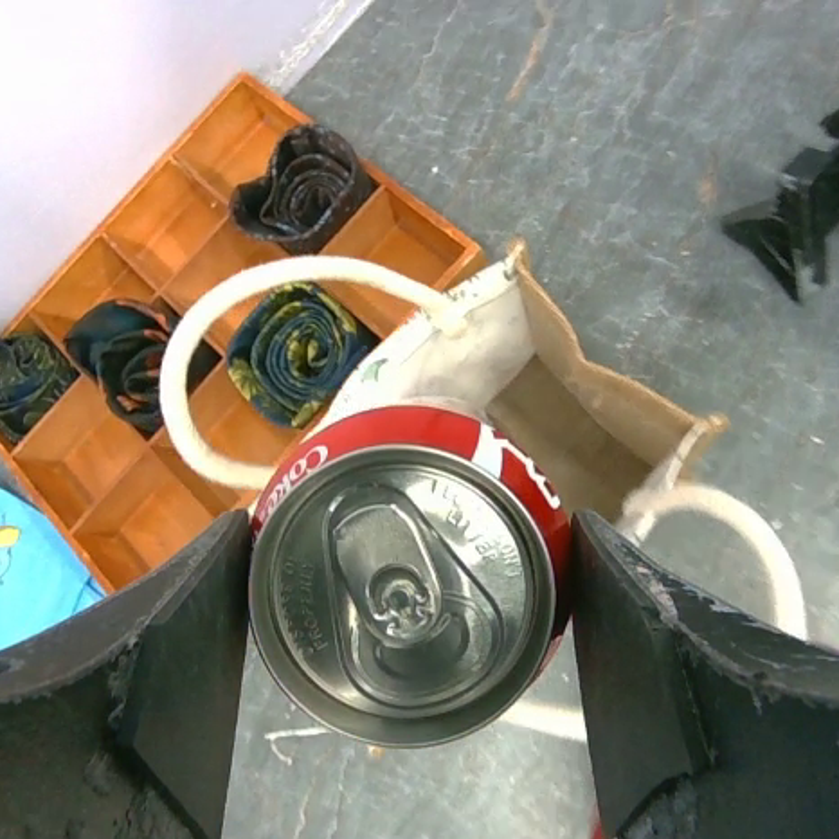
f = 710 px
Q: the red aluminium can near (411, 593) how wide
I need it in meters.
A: 0.057 m
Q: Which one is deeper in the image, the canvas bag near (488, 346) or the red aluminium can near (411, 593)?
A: the canvas bag
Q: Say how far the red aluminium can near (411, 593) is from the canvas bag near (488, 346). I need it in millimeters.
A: 296 mm
